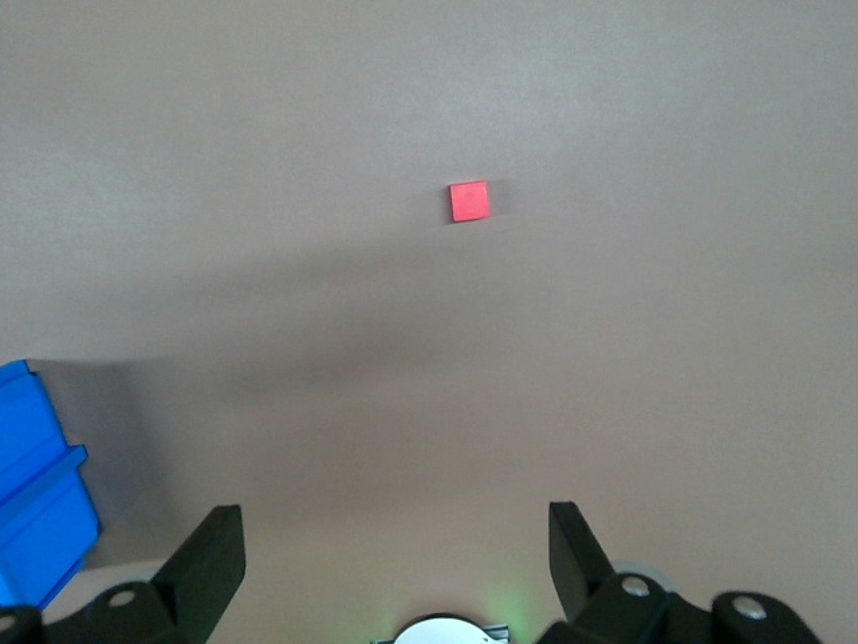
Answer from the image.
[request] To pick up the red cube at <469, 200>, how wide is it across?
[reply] roughly 3.8 centimetres
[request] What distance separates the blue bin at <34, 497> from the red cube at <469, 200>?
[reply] roughly 55.2 centimetres
